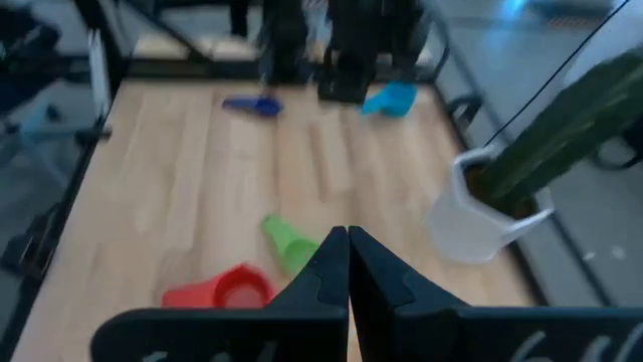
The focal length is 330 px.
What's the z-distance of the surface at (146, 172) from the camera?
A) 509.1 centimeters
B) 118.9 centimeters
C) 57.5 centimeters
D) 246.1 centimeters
C)
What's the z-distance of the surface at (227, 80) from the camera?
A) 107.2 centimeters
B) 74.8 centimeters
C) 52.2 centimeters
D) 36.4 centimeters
B)
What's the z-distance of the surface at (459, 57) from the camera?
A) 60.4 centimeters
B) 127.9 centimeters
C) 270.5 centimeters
C)
